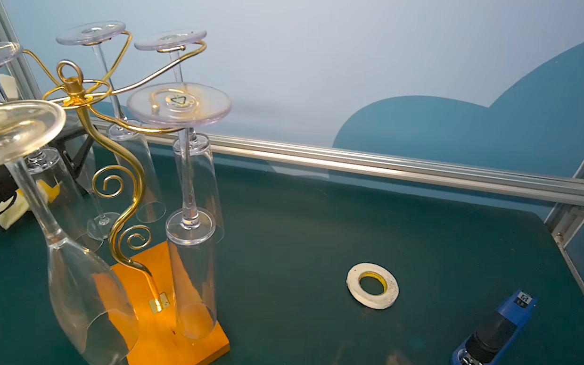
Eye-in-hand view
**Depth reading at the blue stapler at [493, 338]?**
15.7 inches

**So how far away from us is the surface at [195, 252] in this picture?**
10.5 inches

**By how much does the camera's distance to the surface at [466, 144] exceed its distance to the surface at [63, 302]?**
15.5 inches

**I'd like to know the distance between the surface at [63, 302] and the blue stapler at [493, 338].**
17.8 inches

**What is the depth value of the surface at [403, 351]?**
17.0 inches

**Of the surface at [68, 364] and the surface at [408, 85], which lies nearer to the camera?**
the surface at [68, 364]

